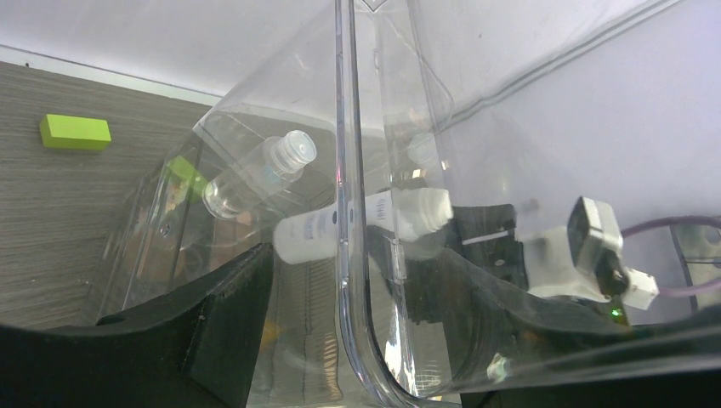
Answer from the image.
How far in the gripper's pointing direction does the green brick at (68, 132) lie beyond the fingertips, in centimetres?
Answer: 19.6 centimetres
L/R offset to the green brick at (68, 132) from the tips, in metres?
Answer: Left: 0.278 metres
